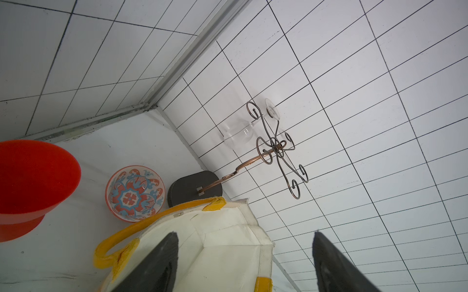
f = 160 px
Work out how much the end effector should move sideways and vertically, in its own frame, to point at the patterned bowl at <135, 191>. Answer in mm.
263 mm left, 185 mm down
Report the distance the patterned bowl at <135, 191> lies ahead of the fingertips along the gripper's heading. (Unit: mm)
252 mm
